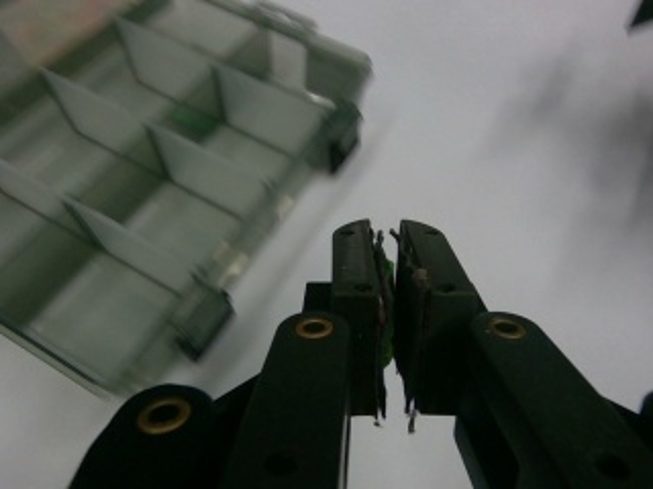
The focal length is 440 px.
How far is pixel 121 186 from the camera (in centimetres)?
21.1

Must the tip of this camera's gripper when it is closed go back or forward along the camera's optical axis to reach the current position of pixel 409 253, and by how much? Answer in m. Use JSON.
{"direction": "back", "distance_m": 0.018}

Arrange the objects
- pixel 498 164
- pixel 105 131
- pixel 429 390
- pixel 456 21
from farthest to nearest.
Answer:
1. pixel 456 21
2. pixel 498 164
3. pixel 105 131
4. pixel 429 390

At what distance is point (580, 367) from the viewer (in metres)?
0.199

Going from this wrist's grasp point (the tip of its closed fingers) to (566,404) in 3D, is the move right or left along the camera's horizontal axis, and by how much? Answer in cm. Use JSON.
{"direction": "right", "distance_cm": 1.6}

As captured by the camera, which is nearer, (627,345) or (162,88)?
(627,345)

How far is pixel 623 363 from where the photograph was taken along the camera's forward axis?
0.201m

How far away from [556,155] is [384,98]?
11.0 cm

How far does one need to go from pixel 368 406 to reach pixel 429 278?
28 mm

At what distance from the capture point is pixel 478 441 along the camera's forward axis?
0.071m

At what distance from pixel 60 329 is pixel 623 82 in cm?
37.1

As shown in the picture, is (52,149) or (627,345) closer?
(627,345)

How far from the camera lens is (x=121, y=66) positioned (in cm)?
25.6

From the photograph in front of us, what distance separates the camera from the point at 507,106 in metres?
0.281

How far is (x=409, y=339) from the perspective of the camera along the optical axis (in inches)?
3.34

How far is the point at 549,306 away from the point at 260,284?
142mm

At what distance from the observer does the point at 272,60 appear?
26.4cm

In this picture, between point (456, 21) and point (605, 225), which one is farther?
point (456, 21)

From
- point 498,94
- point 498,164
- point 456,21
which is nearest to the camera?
point 498,164

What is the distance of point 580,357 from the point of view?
201mm

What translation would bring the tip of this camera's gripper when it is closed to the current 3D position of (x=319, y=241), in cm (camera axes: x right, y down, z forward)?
(-1.7, -0.9, 11.0)

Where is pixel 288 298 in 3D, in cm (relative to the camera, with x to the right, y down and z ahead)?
(-1.7, 2.5, 20.7)

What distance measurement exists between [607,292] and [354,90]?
0.165 metres

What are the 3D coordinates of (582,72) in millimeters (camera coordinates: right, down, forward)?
(180, -121, 303)

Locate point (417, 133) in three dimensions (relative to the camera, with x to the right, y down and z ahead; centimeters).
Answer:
(5.5, -6.7, 26.4)

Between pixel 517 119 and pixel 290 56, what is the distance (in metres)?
0.146

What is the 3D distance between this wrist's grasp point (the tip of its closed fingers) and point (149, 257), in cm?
10.8
